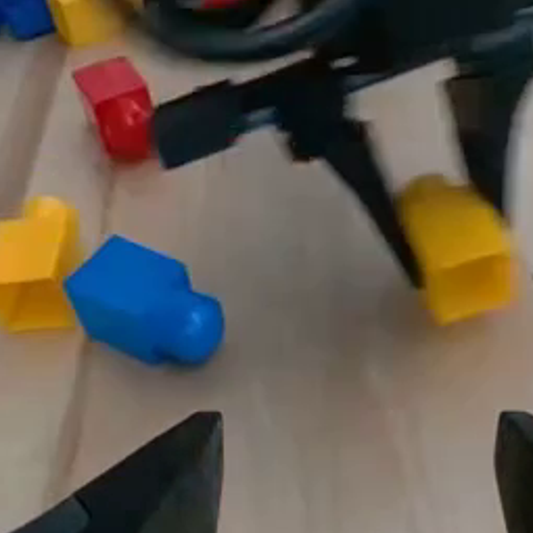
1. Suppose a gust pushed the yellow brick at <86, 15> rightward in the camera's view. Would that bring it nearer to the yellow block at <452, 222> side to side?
Yes.
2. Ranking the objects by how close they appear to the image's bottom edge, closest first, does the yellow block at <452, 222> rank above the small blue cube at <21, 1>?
Yes.
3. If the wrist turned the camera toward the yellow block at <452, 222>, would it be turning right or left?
Right.
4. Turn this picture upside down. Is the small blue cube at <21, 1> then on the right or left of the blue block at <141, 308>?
Right.
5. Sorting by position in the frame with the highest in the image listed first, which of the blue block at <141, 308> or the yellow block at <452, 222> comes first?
The yellow block.
